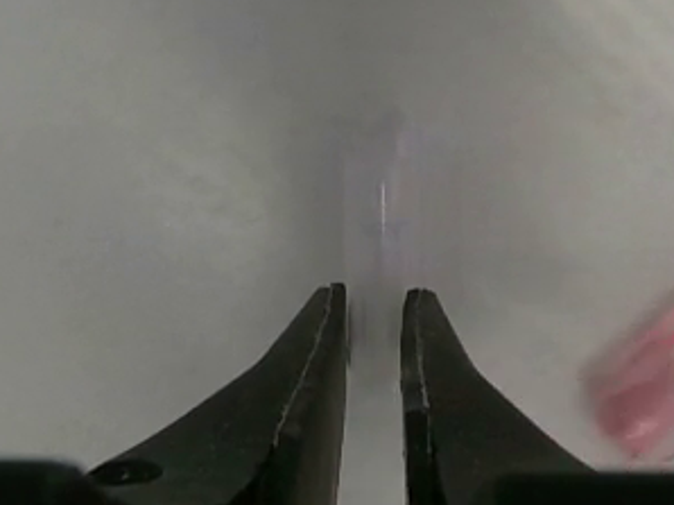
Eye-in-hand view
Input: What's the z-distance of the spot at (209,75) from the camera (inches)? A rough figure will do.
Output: ~6in
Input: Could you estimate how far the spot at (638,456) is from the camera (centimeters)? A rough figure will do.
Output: ~17cm
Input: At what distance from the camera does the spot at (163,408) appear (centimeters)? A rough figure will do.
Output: ~18cm
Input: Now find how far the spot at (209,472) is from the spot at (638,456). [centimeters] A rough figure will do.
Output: ~12cm
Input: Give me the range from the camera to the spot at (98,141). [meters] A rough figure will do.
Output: ~0.16m
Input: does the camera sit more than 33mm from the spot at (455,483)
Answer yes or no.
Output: Yes
